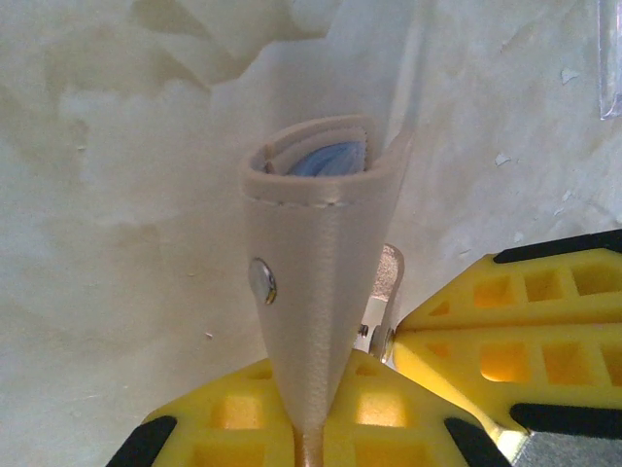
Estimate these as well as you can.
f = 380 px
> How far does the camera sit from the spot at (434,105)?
~12.9 centimetres
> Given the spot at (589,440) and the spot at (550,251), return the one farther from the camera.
The spot at (550,251)
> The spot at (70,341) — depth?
~8.8 centimetres
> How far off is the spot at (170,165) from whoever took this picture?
~8.7 centimetres
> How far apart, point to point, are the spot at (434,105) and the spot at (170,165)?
~9.0 centimetres
